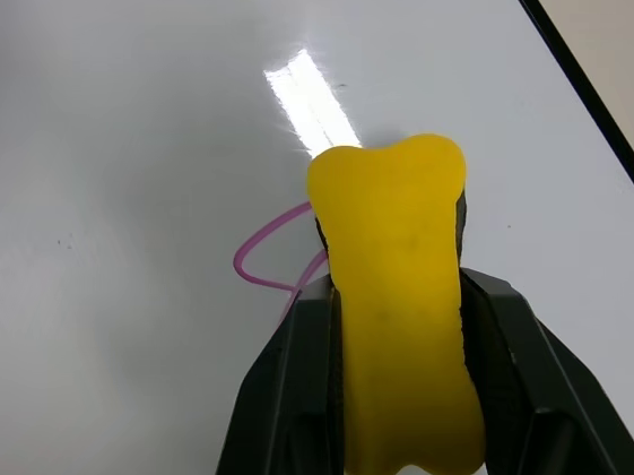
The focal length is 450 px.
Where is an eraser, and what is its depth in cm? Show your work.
Position in the image: (398, 318)
Edge pixels: (384, 147), (407, 464)
Apparent span = √((407 − 384)² + (464 − 147)²) = 318 px
Real span ≈ 6.1 cm
Depth = focal length × real span ÷ apparent span = 450 × 6.1 ÷ 318 = 8.6 cm
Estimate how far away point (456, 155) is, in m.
0.09
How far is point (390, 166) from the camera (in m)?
0.09
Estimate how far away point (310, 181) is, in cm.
9.3
